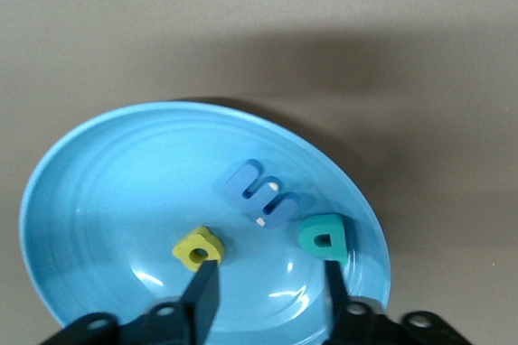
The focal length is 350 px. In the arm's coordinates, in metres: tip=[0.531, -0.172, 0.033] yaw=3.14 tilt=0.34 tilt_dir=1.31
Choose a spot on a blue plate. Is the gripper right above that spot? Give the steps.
Blue plate: at (89, 160)
Spot straight below the gripper: (278, 233)
Error right in the picture ≈ -0.095 m
Error up in the picture ≈ 0.047 m
Picture right, in the arm's axes = (cos(yaw), sin(yaw)) = (cos(3.14), sin(3.14)) = (-1.000, 0.002)
Picture up, in the arm's axes = (-sin(yaw), cos(yaw)) = (-0.002, -1.000)
Move = error right * picture right + error up * picture up = -0.095 * (-1.000, 0.002) + 0.047 * (-0.002, -1.000) = (0.095, -0.047) m
New position = tip + move = (0.531, -0.172) + (0.095, -0.047) = (0.626, -0.219) m
Length of the move = sqrt(0.095^2 + (-0.047)^2) = 0.106 m
Lined up (within 0.02 m)? 0.106 >= 0.02, so no
